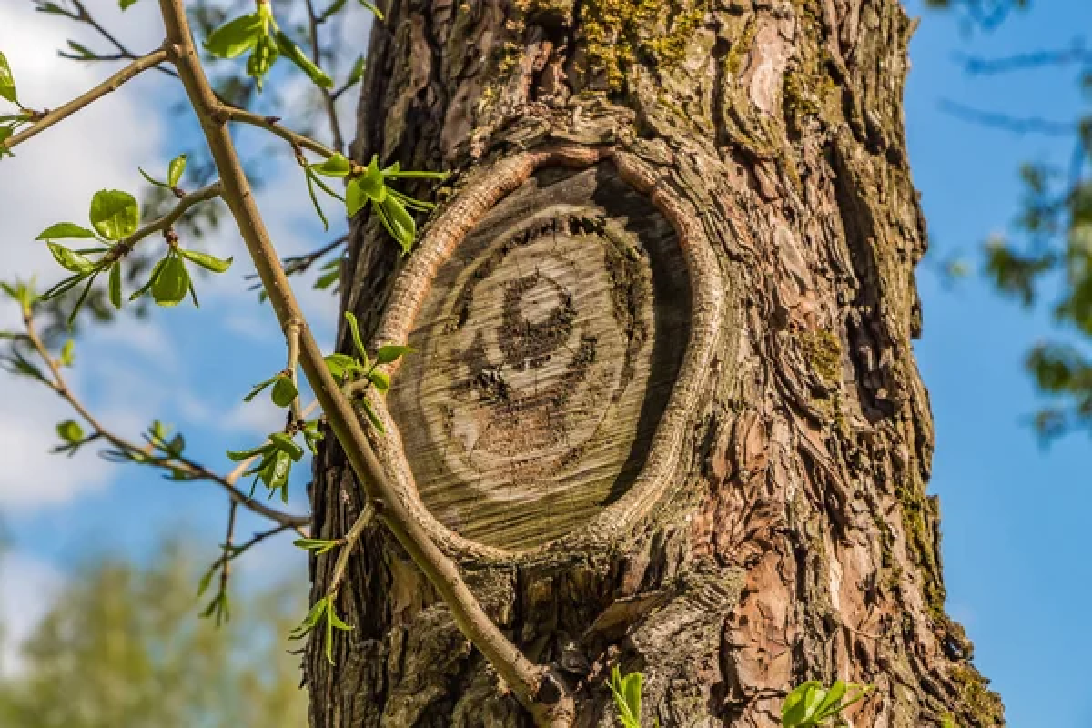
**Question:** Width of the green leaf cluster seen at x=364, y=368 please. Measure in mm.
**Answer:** I'd say 39 millimeters.

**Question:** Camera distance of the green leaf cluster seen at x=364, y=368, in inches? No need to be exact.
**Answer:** Close to 32 inches.

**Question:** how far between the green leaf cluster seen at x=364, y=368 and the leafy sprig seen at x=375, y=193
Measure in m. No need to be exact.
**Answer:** I get 0.11 meters.

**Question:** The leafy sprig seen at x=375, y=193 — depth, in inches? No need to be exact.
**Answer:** It's roughly 29 inches from the lens.

